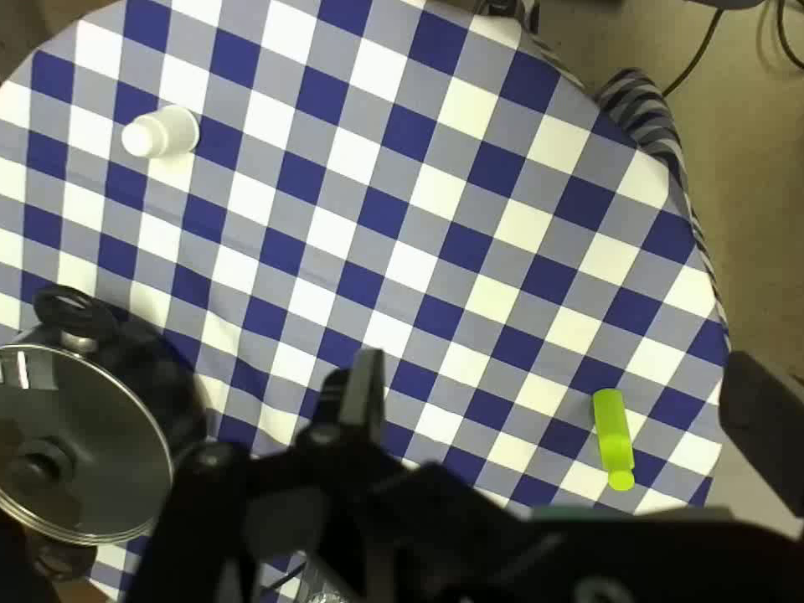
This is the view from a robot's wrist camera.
Suppose someone pokes the pot handle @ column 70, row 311 so it slides left in the picture; does it go toward the centre or away from the centre of the frame? Answer: Away from the centre
If one arm comes in from the left edge of the photo and another from the right, which arm is nearer to the lid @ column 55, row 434, right or left? Answer: Left
